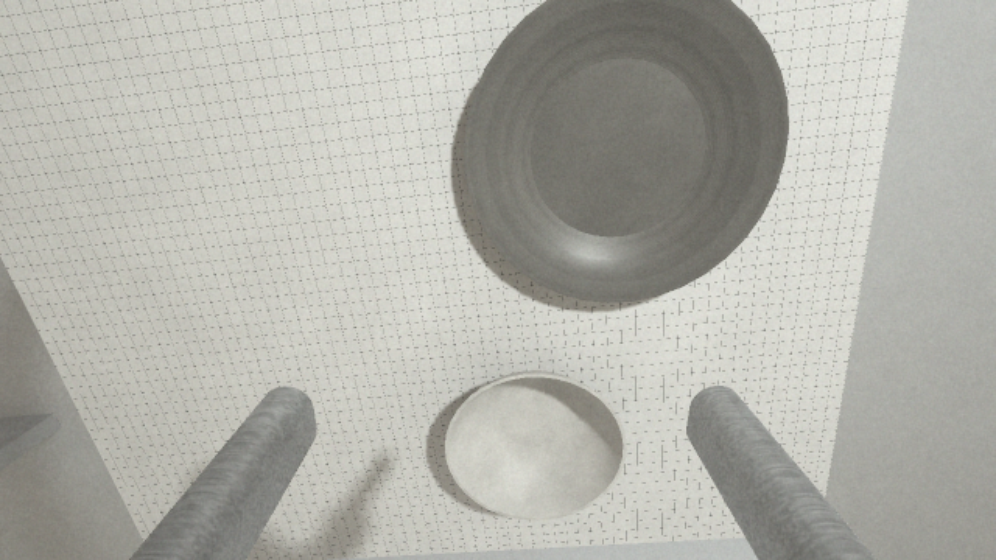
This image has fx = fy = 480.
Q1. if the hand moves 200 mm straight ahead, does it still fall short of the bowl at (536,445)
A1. Yes

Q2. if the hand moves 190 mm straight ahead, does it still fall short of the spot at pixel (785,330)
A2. Yes

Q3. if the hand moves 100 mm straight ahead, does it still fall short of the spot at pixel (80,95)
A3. Yes

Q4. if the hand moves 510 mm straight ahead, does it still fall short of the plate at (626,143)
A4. No

